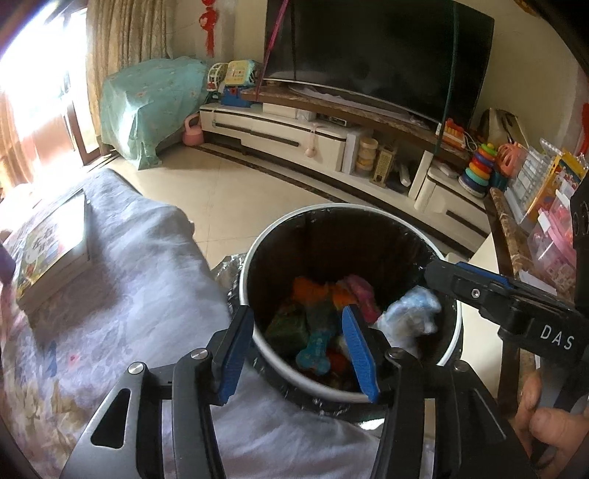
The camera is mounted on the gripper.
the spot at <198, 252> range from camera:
23.8 centimetres.
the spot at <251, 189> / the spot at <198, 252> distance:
97.9 centimetres.
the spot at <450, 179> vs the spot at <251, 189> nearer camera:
The spot at <450, 179>.
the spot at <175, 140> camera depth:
139.5 centimetres.
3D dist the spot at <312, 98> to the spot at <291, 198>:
54.3 centimetres.
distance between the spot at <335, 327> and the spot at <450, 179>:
96.2 centimetres.
